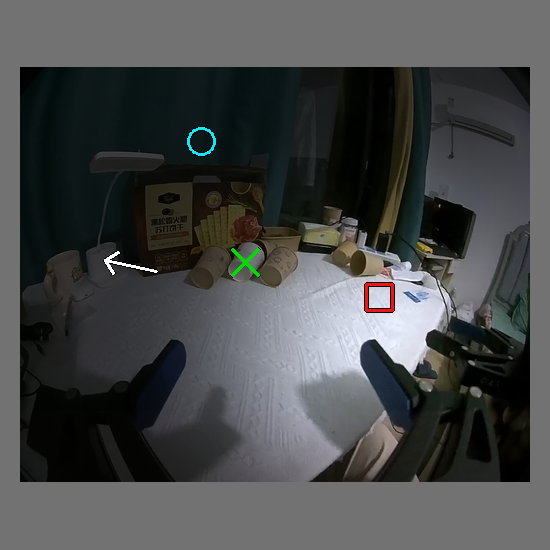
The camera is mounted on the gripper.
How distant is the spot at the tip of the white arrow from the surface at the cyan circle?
15.9 inches
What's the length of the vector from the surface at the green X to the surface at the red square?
13.0 inches
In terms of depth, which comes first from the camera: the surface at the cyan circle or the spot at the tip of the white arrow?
The spot at the tip of the white arrow
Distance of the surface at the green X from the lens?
17.7 inches
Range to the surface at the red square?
18.3 inches
